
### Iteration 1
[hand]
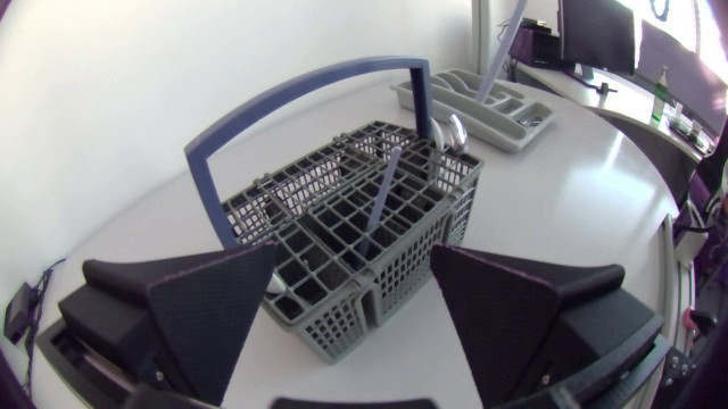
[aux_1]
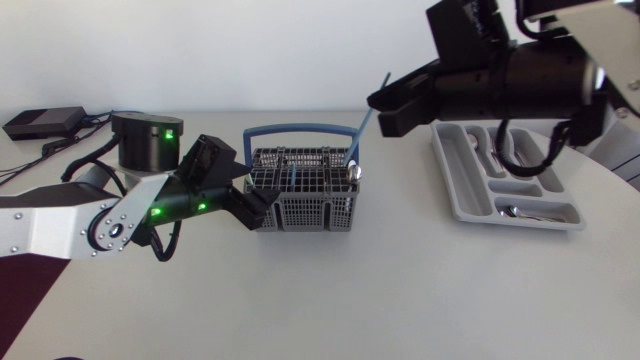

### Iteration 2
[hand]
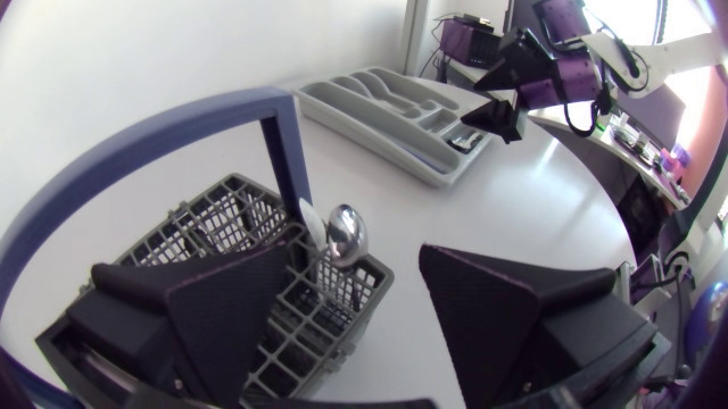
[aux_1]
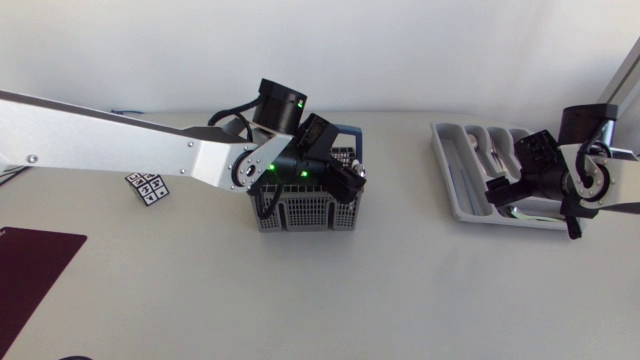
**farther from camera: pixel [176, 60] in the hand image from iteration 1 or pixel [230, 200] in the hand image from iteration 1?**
pixel [176, 60] in the hand image from iteration 1

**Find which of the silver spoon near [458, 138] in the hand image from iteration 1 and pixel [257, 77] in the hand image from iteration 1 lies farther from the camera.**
pixel [257, 77] in the hand image from iteration 1

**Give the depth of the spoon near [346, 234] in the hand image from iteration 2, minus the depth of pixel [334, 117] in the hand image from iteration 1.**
-50.5cm

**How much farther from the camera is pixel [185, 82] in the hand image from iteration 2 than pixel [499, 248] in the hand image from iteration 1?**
17.3cm

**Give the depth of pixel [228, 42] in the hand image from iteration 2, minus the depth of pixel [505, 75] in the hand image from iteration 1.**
-77.1cm

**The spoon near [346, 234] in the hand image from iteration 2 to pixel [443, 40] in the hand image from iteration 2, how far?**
roughly 137.4cm

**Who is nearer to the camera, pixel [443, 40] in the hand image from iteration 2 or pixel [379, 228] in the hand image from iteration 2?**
pixel [379, 228] in the hand image from iteration 2

